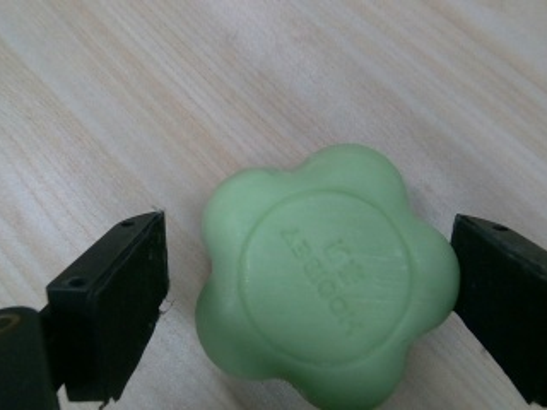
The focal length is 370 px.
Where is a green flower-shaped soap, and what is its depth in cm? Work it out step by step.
Pixel: (332, 286)
Edges: (211, 276), (457, 276)
Apparent span = 457 - 211 = 246 px
True span ≈ 5.8 cm
Distance = focal length * true span / apparent span = 370 * 5.8 / 246 = 8.7 cm
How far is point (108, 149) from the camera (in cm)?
12.2
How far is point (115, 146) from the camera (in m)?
0.122
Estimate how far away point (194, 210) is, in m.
0.120
